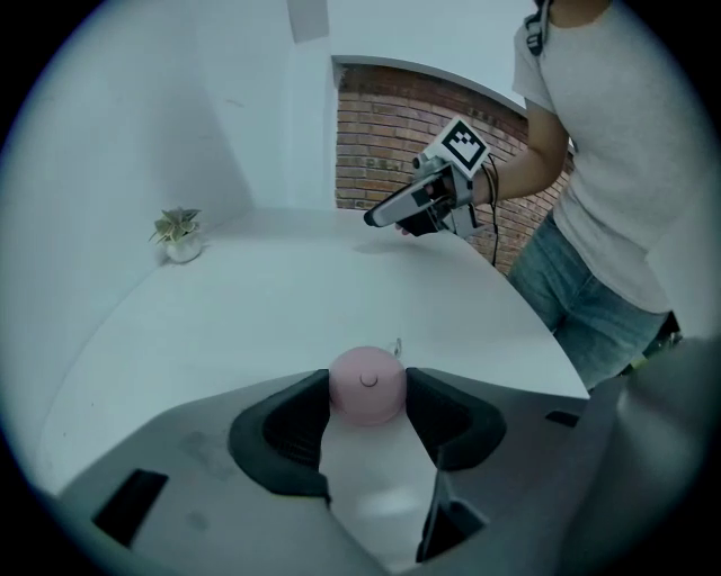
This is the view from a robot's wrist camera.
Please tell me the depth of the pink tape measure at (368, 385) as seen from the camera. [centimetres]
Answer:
About 9.0 centimetres from the camera.
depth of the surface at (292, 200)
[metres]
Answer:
About 0.731 metres from the camera.
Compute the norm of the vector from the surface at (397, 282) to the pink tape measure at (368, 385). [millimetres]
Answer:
Looks like 143 millimetres.
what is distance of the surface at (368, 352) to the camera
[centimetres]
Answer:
It's 10.3 centimetres away.
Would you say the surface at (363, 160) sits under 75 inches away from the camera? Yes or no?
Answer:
Yes.
